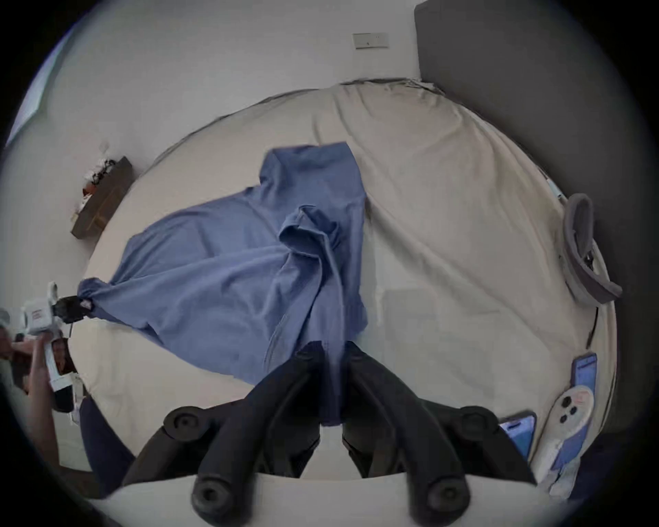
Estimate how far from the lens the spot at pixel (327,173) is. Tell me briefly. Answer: Its depth is about 29.3 cm.
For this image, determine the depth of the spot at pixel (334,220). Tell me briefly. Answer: Maybe 23.1 cm.
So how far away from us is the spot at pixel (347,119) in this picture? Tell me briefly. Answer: The depth is 42.8 cm.
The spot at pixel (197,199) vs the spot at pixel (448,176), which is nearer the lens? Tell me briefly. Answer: The spot at pixel (448,176) is closest.
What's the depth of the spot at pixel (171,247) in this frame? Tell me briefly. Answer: Depth: 29.9 cm.
